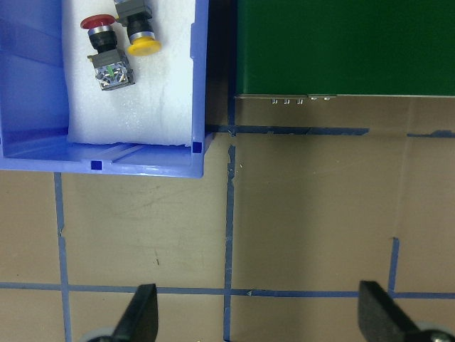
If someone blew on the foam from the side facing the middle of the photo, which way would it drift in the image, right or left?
Left
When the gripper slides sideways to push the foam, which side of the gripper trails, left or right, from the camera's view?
Right
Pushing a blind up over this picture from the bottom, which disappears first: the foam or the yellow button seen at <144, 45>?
The foam
